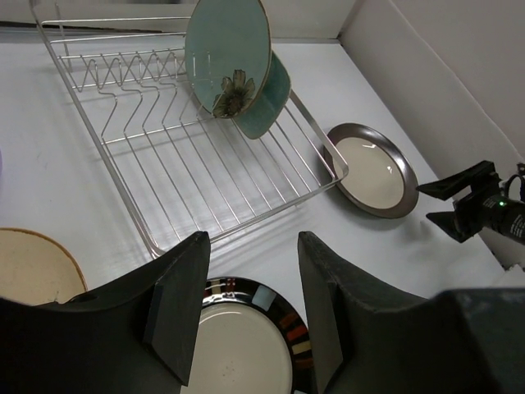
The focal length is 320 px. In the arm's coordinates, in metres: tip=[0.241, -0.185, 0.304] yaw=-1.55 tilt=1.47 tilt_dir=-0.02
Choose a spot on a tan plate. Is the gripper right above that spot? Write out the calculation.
Tan plate: at (33, 267)
Where the gripper would land: (171, 340)
Error right in the picture: about -0.163 m
Error up in the picture: about 0.065 m
Picture right, in the arm's axes = (cos(yaw), sin(yaw)) = (cos(-1.55), sin(-1.55)) = (0.021, -1.000)
Picture up, in the arm's axes = (-sin(yaw), cos(yaw)) = (1.000, 0.021)
Move = error right * picture right + error up * picture up = -0.163 * (0.021, -1.000) + 0.065 * (1.000, 0.021) = (0.062, 0.164) m
Target = tip + move = (0.241, -0.185) + (0.062, 0.164) = (0.303, -0.021) m
Length of the move = sqrt(0.062^2 + 0.164^2) = 0.175 m
Lined up (within 0.02 m)? 0.175 >= 0.02, so no
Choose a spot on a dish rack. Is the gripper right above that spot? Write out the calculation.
Dish rack: at (164, 156)
Where the gripper would land: (171, 340)
Error right in the picture: about -0.051 m
Error up in the picture: about 0.262 m
Picture right, in the arm's axes = (cos(yaw), sin(yaw)) = (cos(-1.55), sin(-1.55)) = (0.021, -1.000)
Picture up, in the arm's axes = (-sin(yaw), cos(yaw)) = (1.000, 0.021)
Move = error right * picture right + error up * picture up = -0.051 * (0.021, -1.000) + 0.262 * (1.000, 0.021) = (0.261, 0.057) m
Target = tip + move = (0.241, -0.185) + (0.261, 0.057) = (0.502, -0.128) m
Length of the move = sqrt(0.261^2 + 0.057^2) = 0.267 m
Lined up (within 0.02 m)? 0.267 >= 0.02, so no
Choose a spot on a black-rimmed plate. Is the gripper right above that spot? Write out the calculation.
Black-rimmed plate: at (246, 357)
Where the gripper would land: (171, 340)
Error right in the picture: about 0.093 m
Error up in the picture: about -0.014 m
Picture right, in the arm's axes = (cos(yaw), sin(yaw)) = (cos(-1.55), sin(-1.55)) = (0.021, -1.000)
Picture up, in the arm's axes = (-sin(yaw), cos(yaw)) = (1.000, 0.021)
Move = error right * picture right + error up * picture up = 0.093 * (0.021, -1.000) + (-0.014) * (1.000, 0.021) = (-0.012, -0.093) m
Target = tip + move = (0.241, -0.185) + (-0.012, -0.093) = (0.229, -0.278) m
Length of the move = sqrt((-0.012)^2 + (-0.093)^2) = 0.094 m
Lined up (within 0.02 m)? 0.094 >= 0.02, so no
